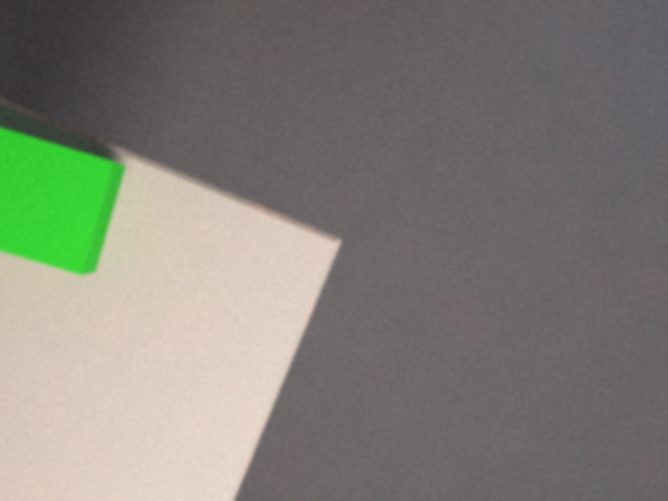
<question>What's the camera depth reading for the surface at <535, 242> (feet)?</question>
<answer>About 4.3 ft.</answer>
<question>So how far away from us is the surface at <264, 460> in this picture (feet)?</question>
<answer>About 4.2 ft.</answer>
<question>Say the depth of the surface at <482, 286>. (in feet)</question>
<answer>About 4.2 ft.</answer>
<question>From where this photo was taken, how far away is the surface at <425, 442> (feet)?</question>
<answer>About 4.3 ft.</answer>
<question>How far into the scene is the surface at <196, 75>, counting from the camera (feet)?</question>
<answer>About 4.2 ft.</answer>
